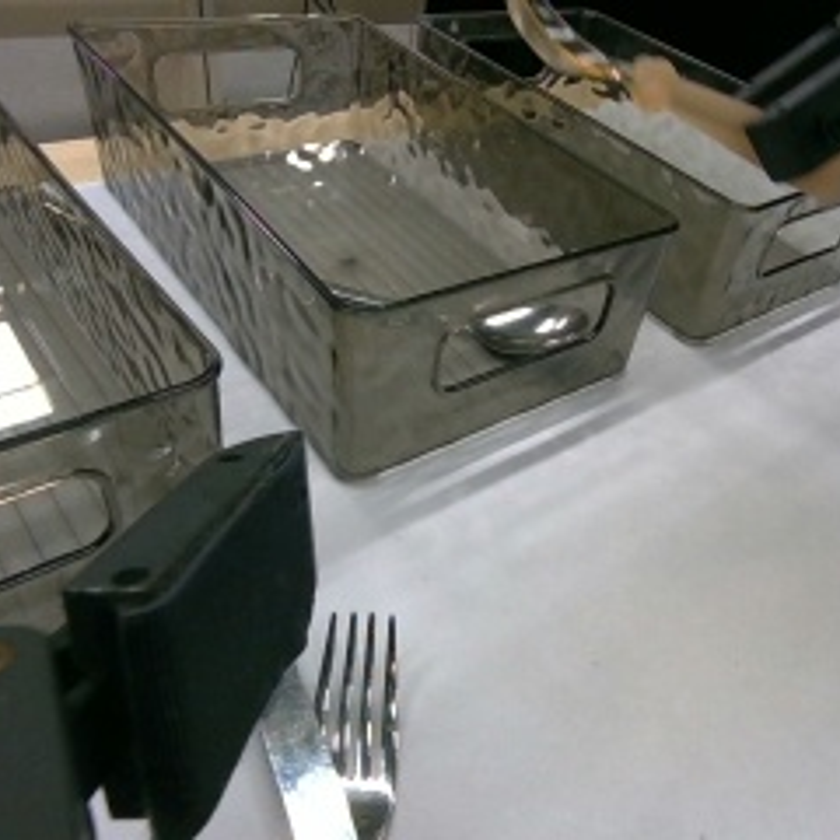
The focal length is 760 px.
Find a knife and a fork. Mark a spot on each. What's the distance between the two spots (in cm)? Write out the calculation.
Knife: pixel (306, 778), depth ~ 19.7 cm
Fork: pixel (351, 708), depth ~ 21.3 cm
Gap across the image ~ 1.4 cm
Depth gap = 21.3 - 19.7 = 1.6 cm
Distance = sqrt(gap across the image**2 + depth gap**2) = sqrt(1.4**2 + 1.6**2) = 2.1 cm
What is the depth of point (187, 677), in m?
0.065
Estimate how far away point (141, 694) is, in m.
0.062
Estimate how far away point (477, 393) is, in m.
0.287
